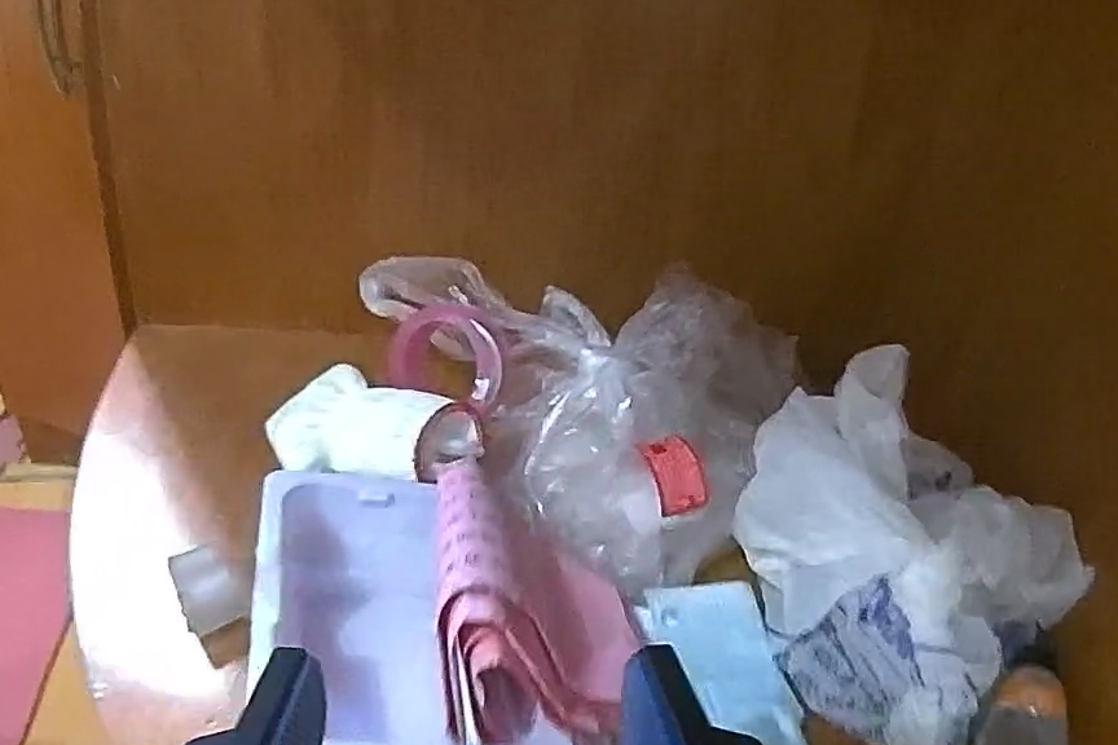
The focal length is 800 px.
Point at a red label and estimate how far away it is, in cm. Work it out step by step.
Pixel: (673, 464)
Edge pixels: (664, 438), (690, 513)
Size in the image = √((690 − 664)² + (513 − 438)²) = 79 px
Real size ≈ 2.6 cm
Distance from the camera = focal length × real size ÷ size in the image = 800 × 2.6 ÷ 79 = 26.3 cm
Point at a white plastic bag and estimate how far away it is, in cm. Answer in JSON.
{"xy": [897, 571], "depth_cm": 20.4}
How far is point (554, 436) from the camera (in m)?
0.28
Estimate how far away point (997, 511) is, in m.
0.21
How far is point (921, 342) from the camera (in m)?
0.33
